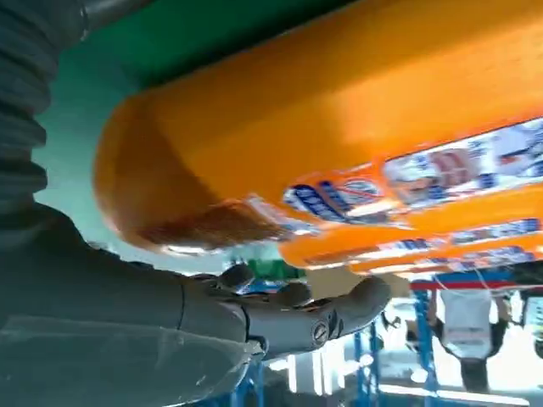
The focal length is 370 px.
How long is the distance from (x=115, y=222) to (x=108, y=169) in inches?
1.01

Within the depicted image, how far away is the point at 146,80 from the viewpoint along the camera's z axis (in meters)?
0.173

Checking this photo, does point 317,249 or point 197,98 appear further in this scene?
point 317,249

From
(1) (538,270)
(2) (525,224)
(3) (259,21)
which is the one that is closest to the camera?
(3) (259,21)

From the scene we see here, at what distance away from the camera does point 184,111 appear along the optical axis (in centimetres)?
14.4

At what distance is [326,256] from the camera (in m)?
0.282

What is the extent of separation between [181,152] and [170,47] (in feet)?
0.140

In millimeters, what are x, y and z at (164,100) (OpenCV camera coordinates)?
(-43, -42, 153)

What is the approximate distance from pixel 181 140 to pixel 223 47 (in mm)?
41

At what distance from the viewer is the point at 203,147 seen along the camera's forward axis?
5.55 inches

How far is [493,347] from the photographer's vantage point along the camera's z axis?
2.252 metres

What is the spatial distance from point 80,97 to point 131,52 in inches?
2.08

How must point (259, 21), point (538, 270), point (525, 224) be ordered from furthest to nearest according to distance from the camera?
point (538, 270)
point (525, 224)
point (259, 21)

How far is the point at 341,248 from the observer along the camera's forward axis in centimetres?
27.0

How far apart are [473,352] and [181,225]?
2705mm

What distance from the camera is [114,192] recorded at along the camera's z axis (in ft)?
0.573

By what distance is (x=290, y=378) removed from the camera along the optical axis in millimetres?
5970

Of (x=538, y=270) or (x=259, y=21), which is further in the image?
(x=538, y=270)

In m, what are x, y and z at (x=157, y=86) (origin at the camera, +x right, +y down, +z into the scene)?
(-0.050, -0.051, 0.165)

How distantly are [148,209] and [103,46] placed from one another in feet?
0.224

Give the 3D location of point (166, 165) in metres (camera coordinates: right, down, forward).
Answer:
(-0.042, -0.015, 0.153)

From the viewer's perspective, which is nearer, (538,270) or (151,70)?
(151,70)

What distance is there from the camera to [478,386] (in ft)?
7.506
